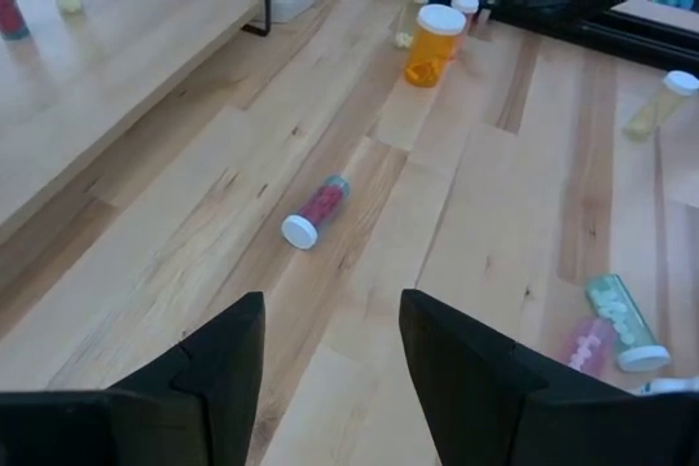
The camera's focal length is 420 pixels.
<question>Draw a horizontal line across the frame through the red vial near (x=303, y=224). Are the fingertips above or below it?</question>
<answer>below</answer>
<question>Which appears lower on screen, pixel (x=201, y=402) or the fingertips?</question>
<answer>pixel (x=201, y=402)</answer>
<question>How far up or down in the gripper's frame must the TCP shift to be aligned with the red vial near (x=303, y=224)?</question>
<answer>down by 37 mm</answer>
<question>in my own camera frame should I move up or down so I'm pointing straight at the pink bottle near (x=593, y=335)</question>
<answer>down</answer>
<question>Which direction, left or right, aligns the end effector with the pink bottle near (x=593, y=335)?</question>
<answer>right</answer>
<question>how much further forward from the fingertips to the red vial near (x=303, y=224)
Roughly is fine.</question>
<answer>185 mm</answer>
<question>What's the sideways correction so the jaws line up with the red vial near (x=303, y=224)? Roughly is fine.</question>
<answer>left by 4 mm</answer>
